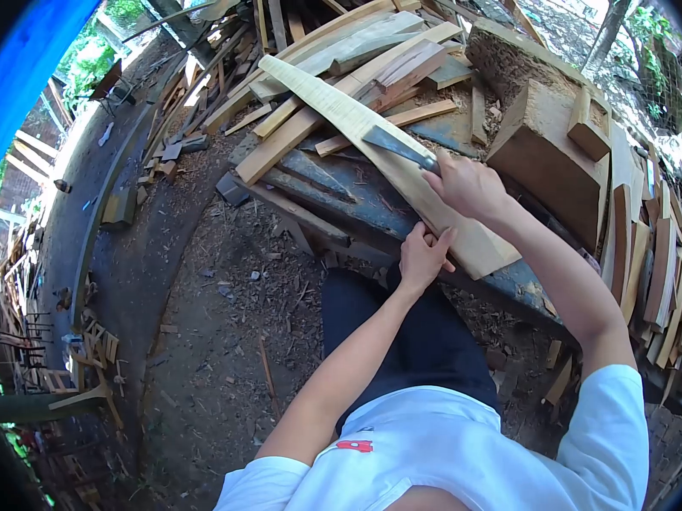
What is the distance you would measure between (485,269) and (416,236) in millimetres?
132

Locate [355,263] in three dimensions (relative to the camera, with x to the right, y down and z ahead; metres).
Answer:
(0.060, 0.034, 1.076)

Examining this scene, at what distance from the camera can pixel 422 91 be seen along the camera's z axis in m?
0.48

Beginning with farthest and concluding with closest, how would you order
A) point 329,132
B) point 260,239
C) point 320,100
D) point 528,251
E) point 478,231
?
1. point 260,239
2. point 329,132
3. point 320,100
4. point 478,231
5. point 528,251

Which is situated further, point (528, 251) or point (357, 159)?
point (357, 159)

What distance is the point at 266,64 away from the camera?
0.47m

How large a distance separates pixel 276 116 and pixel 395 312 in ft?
1.39

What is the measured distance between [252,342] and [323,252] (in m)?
0.54

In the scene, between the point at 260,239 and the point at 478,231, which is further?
the point at 260,239

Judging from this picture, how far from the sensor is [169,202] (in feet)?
4.21

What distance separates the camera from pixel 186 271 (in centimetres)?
119.3

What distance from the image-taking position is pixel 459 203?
1.029ft

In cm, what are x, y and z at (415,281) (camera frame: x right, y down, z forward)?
(11.2, 3.9, 38.0)

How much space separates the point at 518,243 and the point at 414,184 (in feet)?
0.68

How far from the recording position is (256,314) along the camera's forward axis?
1.15 metres

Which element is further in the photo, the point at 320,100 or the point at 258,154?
the point at 258,154

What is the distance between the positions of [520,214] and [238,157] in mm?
561

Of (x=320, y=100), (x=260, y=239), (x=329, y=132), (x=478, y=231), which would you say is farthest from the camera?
(x=260, y=239)

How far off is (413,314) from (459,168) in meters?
0.32

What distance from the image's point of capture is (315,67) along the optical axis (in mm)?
503

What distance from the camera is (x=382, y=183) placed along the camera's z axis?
0.47 m

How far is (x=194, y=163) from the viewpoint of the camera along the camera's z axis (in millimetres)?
1297

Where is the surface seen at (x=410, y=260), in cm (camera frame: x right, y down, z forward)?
(10.6, 0.8, 39.1)
